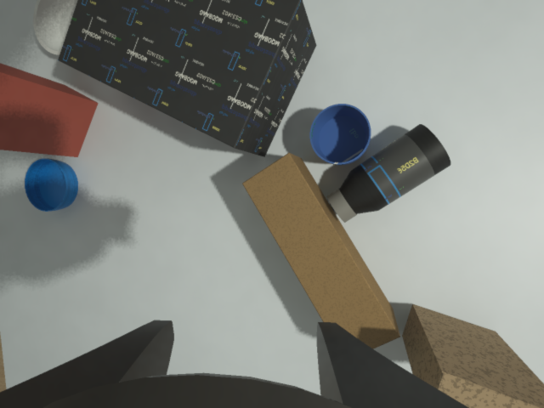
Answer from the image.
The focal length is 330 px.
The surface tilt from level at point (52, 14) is 48°.
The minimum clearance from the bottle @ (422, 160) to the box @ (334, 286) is 0.4 centimetres.
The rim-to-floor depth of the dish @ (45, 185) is 1.7 centimetres.
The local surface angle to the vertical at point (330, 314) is 90°.
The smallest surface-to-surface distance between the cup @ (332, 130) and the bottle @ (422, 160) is 0.5 centimetres.
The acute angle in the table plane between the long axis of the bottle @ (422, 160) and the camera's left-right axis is 35°.
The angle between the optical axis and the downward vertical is 15°.
